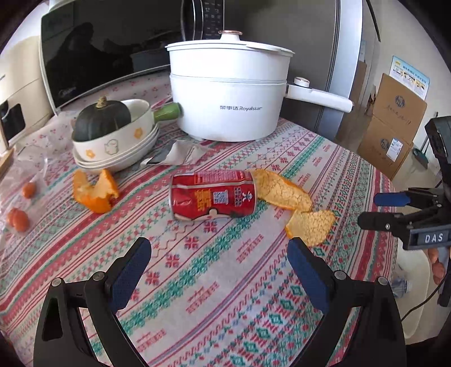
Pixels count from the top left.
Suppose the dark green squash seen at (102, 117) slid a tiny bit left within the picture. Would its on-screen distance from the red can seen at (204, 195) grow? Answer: yes
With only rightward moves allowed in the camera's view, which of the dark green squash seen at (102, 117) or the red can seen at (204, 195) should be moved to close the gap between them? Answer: the dark green squash
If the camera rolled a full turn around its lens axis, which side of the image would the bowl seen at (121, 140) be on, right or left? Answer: left
